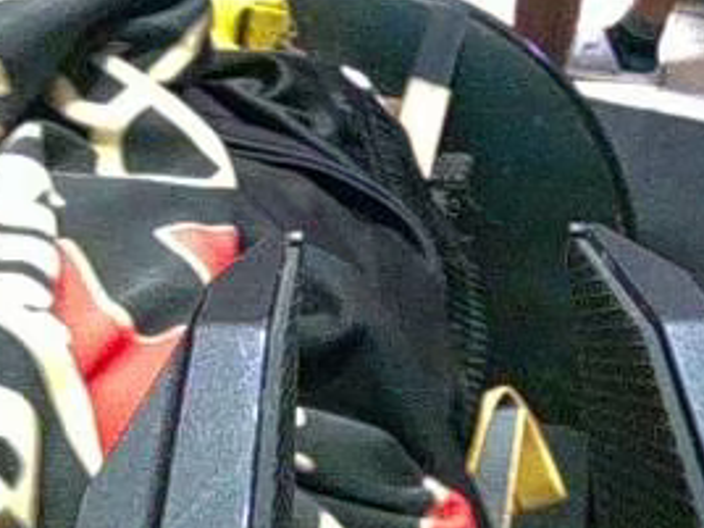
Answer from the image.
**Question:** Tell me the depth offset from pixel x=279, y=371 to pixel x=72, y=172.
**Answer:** 13.9cm

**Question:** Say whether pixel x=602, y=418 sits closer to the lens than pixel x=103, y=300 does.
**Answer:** yep

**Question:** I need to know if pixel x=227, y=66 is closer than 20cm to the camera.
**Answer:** nope

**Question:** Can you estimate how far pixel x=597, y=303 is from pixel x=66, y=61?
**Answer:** 16.7cm

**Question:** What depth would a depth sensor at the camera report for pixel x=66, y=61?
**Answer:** 23.5cm

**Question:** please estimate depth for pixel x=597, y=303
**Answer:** 10.1cm

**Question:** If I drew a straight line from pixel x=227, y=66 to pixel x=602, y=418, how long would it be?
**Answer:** 26.0cm

